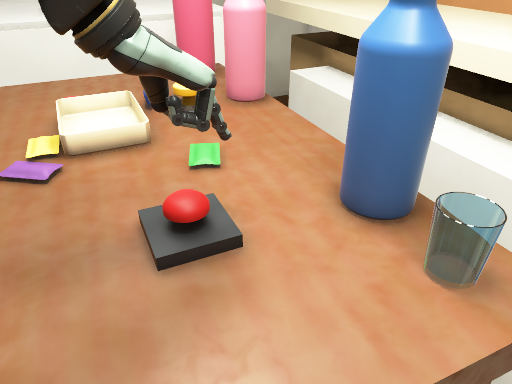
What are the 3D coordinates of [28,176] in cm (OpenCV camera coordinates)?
(-37.3, -2.5, 65.7)

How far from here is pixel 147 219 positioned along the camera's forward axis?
0.53m

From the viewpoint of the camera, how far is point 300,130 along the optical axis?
0.84 metres

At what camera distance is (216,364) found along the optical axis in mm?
371

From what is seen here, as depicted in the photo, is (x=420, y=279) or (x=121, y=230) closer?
(x=420, y=279)

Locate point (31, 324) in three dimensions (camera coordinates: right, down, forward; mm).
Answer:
(-230, 135, 410)

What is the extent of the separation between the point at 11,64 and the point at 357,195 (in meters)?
1.23

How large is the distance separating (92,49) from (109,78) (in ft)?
2.94

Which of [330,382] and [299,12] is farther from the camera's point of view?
[299,12]

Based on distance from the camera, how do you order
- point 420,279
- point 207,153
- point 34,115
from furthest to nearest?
point 34,115 → point 207,153 → point 420,279

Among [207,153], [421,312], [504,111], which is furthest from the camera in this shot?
[504,111]

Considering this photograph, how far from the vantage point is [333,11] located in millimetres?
1380

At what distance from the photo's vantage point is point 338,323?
16.20 inches

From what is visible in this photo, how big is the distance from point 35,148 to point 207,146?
0.32m

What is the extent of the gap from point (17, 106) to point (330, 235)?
0.84m

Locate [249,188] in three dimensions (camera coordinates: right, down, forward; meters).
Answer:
(-0.010, -0.006, 0.641)

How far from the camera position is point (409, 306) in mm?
431

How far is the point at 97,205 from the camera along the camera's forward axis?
59.9cm

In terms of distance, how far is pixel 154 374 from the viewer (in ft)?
1.19

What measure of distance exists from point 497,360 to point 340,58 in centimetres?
136.9

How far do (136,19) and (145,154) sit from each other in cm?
40.9

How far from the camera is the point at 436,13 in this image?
1.478ft

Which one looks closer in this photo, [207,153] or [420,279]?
[420,279]
